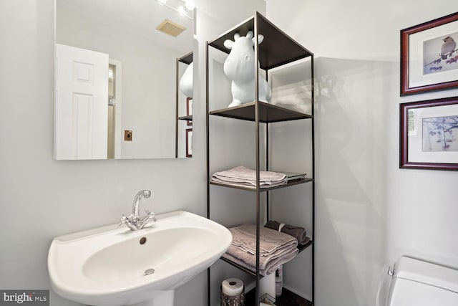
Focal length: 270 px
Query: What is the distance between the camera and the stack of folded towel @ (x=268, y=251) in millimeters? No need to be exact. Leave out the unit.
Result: 1121
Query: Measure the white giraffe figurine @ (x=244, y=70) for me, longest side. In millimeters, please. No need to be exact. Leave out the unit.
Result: 307
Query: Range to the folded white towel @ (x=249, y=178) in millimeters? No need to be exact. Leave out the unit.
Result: 1120
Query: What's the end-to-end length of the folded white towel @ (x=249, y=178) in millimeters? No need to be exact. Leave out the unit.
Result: 329
